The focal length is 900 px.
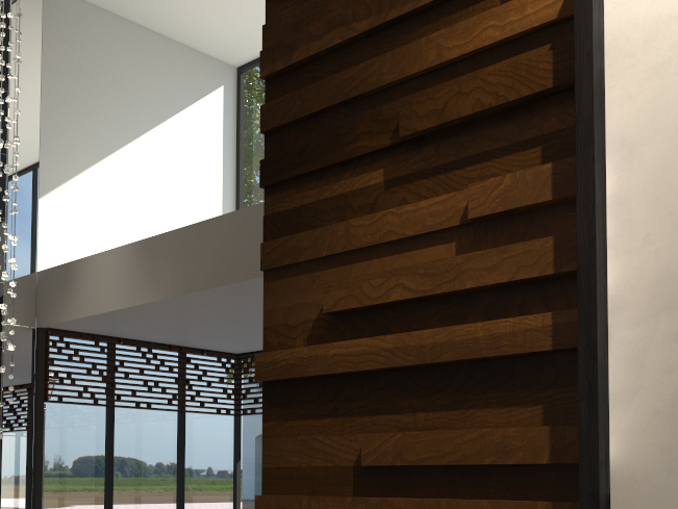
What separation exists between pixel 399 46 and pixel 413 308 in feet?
1.29

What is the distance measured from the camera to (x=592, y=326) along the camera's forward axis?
3.39 ft

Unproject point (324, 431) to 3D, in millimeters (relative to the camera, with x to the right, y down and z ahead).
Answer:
(-22, 271, 1363)

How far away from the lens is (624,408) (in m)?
1.01

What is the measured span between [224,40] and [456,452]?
8958 millimetres

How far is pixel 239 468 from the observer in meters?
9.20

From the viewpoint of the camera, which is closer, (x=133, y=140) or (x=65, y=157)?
(x=65, y=157)

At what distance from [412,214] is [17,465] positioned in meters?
7.04

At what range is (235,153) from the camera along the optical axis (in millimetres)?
10064

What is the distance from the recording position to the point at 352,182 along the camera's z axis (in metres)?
1.42

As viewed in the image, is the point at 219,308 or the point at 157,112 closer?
the point at 219,308

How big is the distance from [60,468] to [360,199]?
712 centimetres

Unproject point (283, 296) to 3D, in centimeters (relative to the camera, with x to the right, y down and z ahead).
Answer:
(-9, 7, 148)

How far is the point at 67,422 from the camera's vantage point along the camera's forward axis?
311 inches

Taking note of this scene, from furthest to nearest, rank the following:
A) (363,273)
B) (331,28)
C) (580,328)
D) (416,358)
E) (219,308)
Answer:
(219,308) → (331,28) → (363,273) → (416,358) → (580,328)

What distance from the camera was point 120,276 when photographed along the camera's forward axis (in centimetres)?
710

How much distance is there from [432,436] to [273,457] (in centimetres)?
33

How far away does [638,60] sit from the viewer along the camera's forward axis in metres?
1.10

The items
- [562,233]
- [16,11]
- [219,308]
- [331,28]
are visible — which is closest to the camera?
[562,233]

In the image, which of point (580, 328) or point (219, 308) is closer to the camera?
point (580, 328)

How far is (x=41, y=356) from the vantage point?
779 centimetres

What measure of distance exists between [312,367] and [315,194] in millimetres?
281

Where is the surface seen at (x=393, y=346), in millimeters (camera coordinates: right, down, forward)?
(77, 130, 1280)
